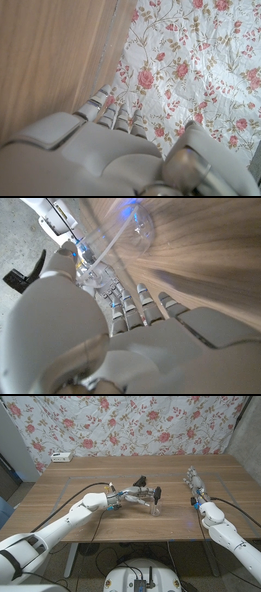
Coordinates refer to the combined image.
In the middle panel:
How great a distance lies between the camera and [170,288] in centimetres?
22.9

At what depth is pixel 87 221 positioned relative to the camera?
20.29 inches

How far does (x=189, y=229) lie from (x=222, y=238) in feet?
0.09

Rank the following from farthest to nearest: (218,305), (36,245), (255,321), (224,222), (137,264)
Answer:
(36,245) > (137,264) > (218,305) > (255,321) > (224,222)

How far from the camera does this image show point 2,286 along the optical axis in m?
0.66

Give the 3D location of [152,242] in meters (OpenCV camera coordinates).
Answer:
(0.030, -0.071, 0.184)

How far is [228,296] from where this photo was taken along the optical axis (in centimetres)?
13.2

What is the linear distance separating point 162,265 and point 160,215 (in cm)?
7.4

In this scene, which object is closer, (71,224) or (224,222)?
(224,222)

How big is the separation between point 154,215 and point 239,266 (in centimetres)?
9.4

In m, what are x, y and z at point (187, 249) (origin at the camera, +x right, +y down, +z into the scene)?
(0.058, -0.044, 0.138)

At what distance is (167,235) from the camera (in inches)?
5.90

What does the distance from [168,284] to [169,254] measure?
0.07 metres

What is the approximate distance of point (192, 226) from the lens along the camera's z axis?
115 mm

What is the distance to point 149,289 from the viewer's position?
13.87 inches

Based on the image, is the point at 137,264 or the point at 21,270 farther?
the point at 21,270

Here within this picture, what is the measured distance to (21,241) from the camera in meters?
0.64
